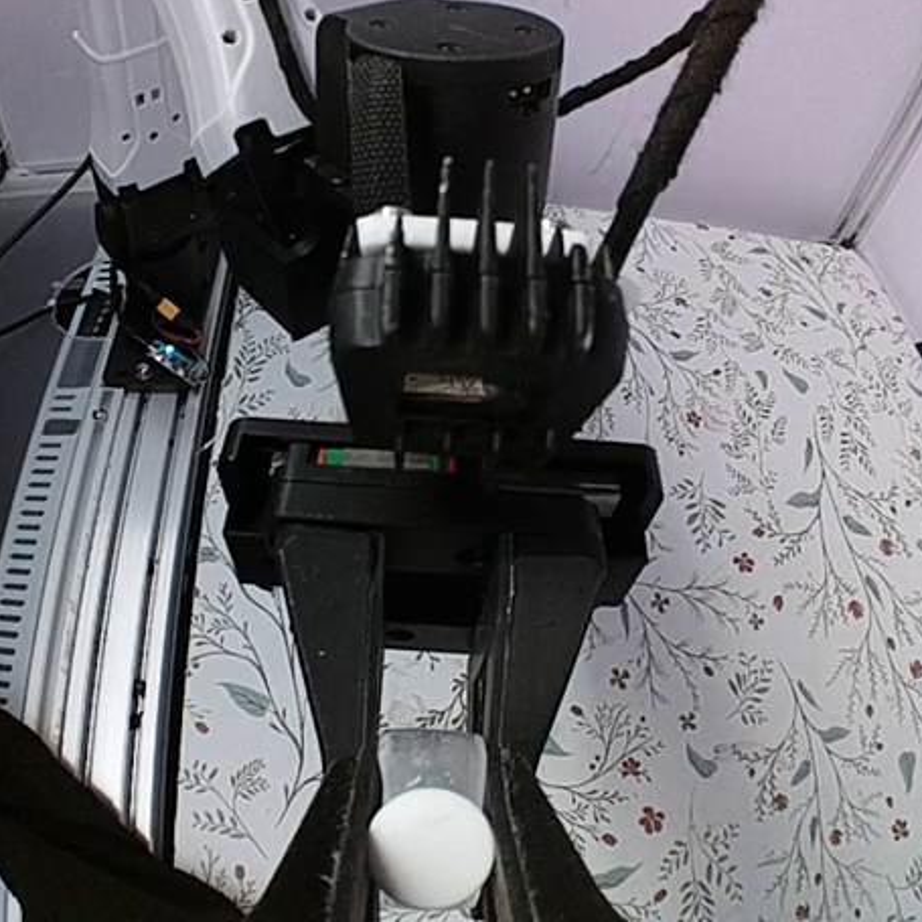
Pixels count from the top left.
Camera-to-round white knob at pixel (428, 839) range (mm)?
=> 68 millimetres, roughly.
